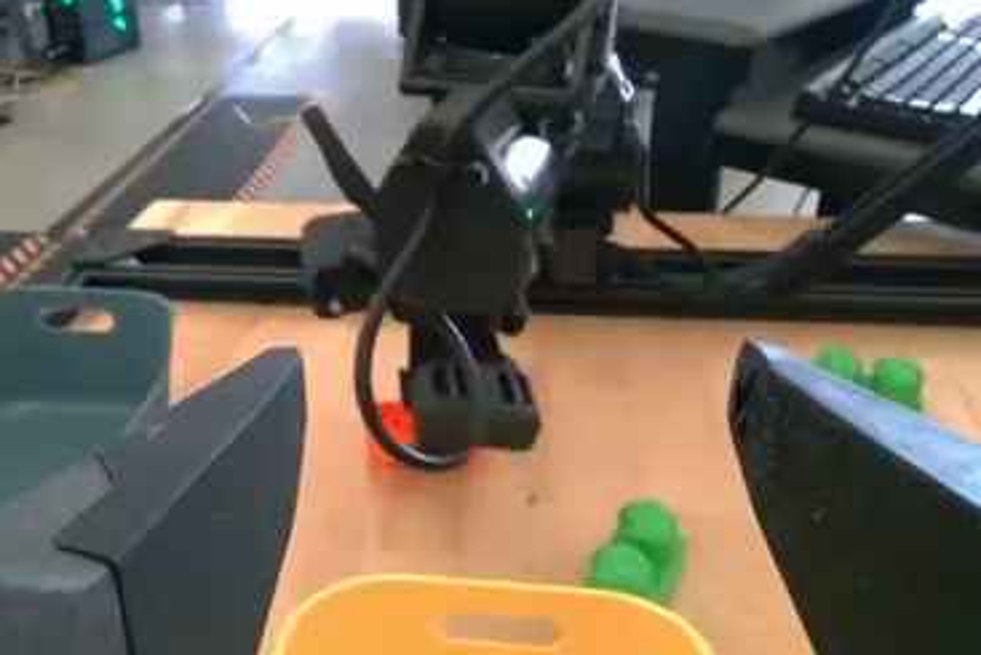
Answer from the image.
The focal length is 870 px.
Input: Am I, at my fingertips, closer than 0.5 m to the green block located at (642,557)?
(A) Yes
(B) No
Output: (A)
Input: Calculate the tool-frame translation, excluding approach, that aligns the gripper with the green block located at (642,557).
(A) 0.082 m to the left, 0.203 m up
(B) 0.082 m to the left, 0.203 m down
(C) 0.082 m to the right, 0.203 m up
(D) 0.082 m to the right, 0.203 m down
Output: (D)
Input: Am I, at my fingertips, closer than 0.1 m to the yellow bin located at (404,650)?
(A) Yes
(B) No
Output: (B)
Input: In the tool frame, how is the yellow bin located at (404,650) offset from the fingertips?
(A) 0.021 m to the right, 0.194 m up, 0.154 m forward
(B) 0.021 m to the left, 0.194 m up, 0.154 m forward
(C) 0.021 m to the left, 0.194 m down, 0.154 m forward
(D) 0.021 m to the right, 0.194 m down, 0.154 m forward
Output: (C)
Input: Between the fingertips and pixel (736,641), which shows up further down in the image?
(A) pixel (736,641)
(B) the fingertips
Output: (A)
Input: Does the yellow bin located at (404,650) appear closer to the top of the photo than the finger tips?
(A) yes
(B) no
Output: (B)
